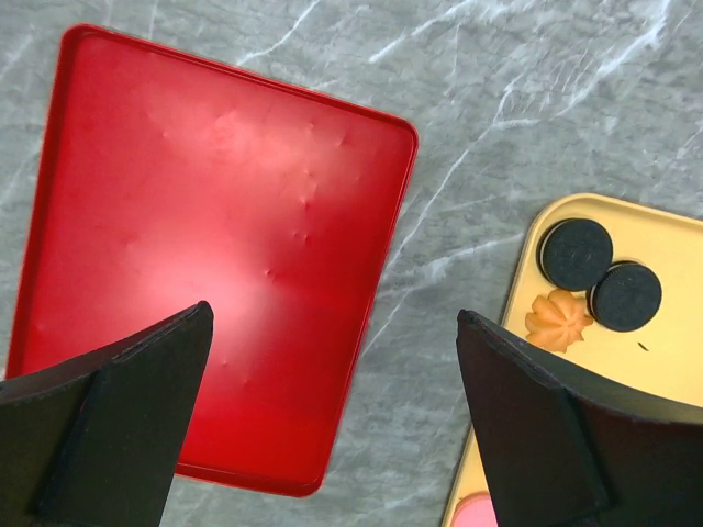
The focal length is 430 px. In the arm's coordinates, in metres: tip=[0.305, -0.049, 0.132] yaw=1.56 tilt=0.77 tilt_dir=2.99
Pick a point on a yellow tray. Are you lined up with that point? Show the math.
Yellow tray: at (658, 248)
Spot straight below the gripper: (316, 271)
Offset right in the picture ≈ 0.226 m
Offset up in the picture ≈ 0.014 m
Picture right, in the arm's axes = (cos(yaw), sin(yaw)) = (cos(1.56), sin(1.56)) = (0.011, 1.000)
Picture up, in the arm's axes = (-sin(yaw), cos(yaw)) = (-1.000, 0.011)
Move = offset right × picture right + offset up × picture up = 0.226 × (0.011, 1.000) + 0.014 × (-1.000, 0.011) = (-0.012, 0.226) m
Goal = tip + move = (0.305, -0.049) + (-0.012, 0.226) = (0.293, 0.177) m
Distance to move = √((-0.012)² + 0.226²) = 0.226 m
Lined up (within 0.02 m)? 0.226 ≥ 0.02, so no
